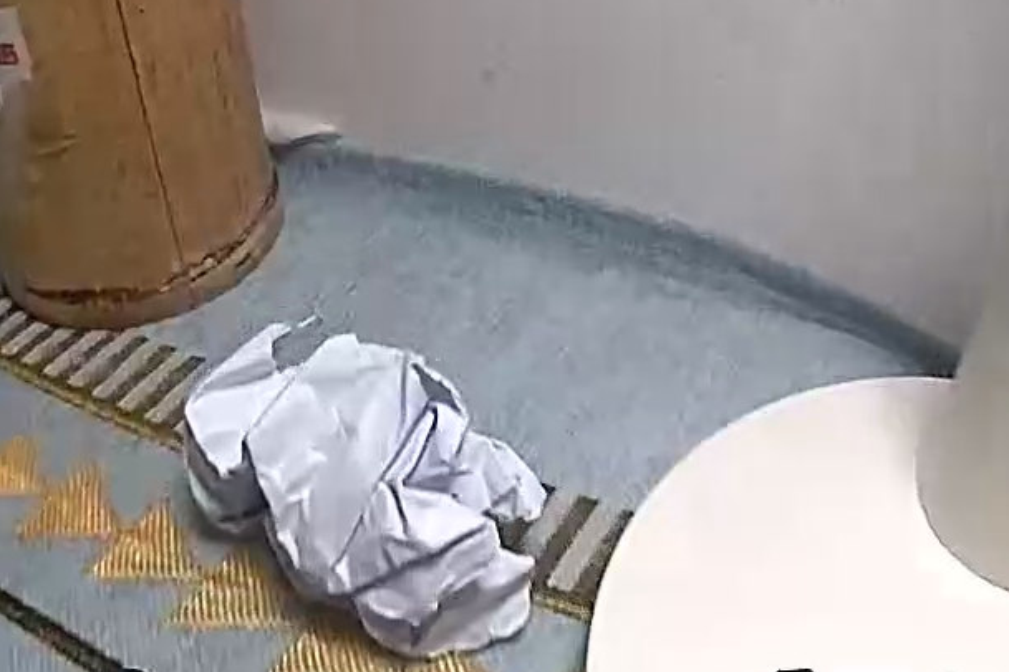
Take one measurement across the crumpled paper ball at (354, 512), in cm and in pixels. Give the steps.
True span ≈ 4.9 cm
Edge pixels: (296, 588), (453, 383)
Apparent span = √((453 - 296)² + (588 - 383)²) = 258 px
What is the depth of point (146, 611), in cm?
21.6
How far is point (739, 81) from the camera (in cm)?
23.3
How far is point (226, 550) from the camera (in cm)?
22.6
